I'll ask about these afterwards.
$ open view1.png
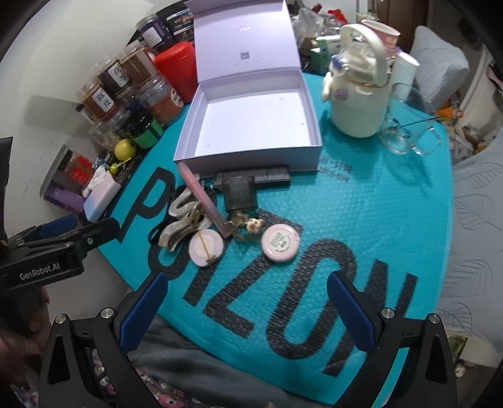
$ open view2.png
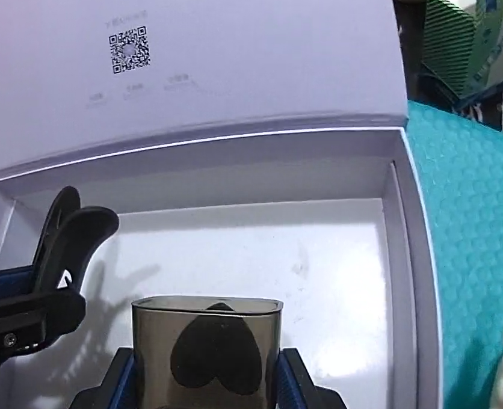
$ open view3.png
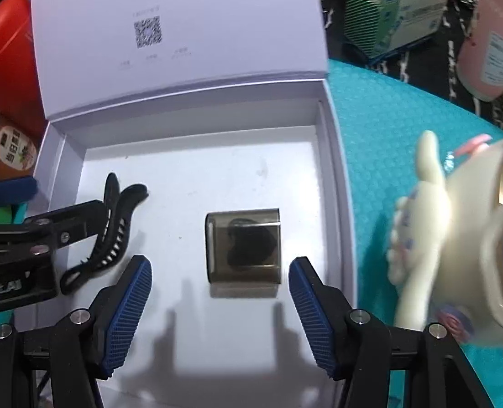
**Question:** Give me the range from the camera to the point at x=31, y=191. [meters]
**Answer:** Approximately 0.159 metres.

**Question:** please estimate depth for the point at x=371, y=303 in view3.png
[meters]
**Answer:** Roughly 0.172 metres from the viewpoint.

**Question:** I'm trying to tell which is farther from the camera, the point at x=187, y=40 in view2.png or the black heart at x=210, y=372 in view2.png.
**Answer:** The point at x=187, y=40 in view2.png is farther.

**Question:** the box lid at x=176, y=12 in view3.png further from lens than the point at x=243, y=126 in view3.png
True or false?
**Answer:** false

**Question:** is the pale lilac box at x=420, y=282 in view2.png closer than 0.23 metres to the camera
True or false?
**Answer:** true

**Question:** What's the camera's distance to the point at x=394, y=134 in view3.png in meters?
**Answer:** The camera is 0.196 metres from the point at x=394, y=134 in view3.png.

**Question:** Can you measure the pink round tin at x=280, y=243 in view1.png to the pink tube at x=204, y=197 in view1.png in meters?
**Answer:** About 0.122 metres apart.

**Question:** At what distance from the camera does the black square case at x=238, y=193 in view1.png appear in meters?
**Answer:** 0.250 metres from the camera.

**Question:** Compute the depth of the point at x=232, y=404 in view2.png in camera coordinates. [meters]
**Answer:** Looks like 0.093 metres.

